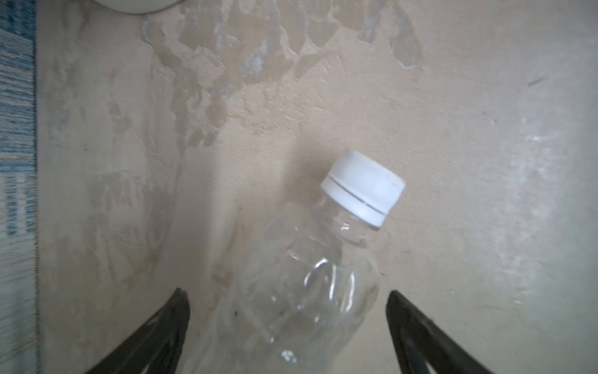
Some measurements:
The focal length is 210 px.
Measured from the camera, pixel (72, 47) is nineteen centimetres away.
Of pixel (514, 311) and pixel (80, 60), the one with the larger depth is pixel (80, 60).
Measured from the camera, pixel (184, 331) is nine centimetres away.
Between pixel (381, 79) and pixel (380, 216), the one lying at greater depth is pixel (381, 79).
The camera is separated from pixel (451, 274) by twelve centimetres.
